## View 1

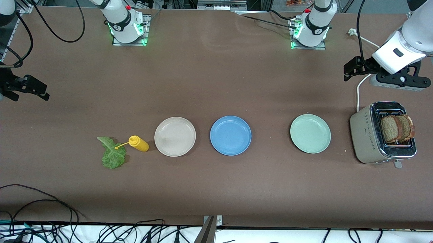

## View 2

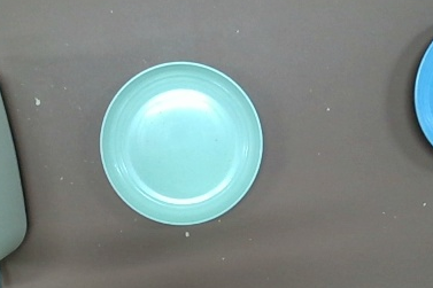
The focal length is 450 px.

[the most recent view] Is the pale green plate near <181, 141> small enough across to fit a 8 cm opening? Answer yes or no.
No.
